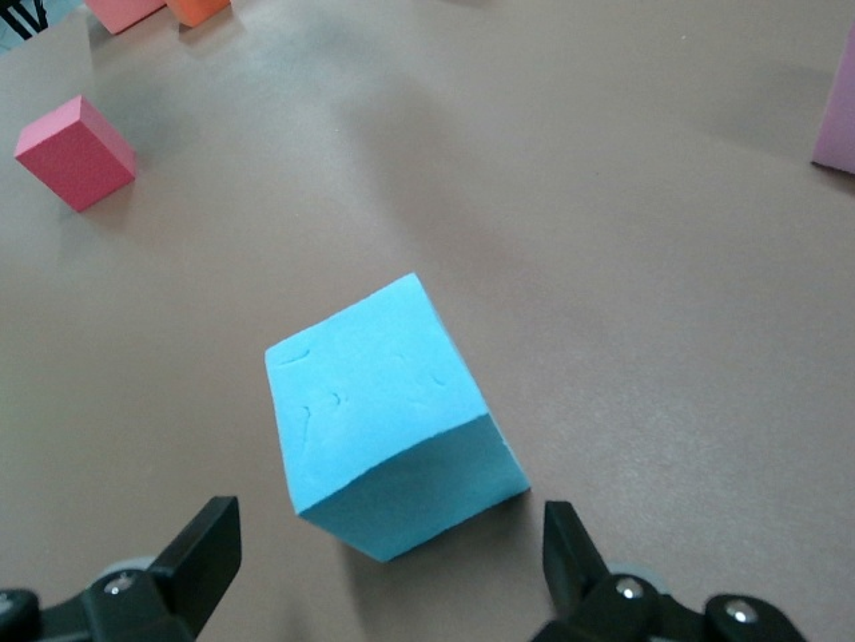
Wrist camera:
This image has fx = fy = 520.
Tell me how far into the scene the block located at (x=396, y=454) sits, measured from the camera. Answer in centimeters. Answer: 13.2
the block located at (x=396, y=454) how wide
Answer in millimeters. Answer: 56
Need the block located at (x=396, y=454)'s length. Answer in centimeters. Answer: 8.1
